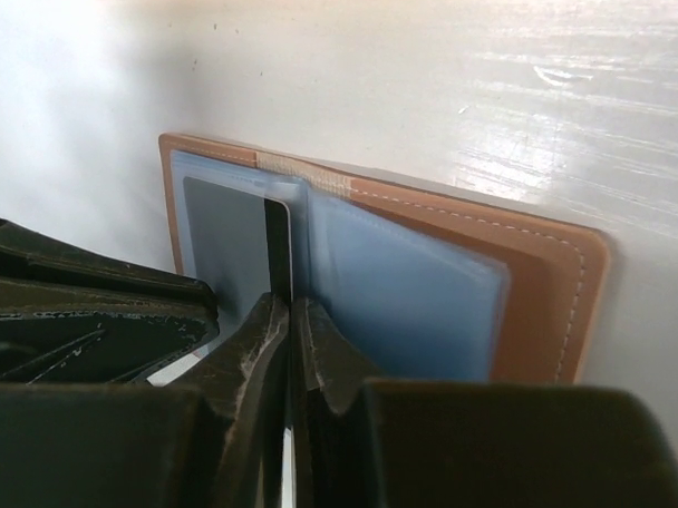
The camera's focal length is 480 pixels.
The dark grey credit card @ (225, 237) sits 3.8 centimetres from the gripper's fingertips.
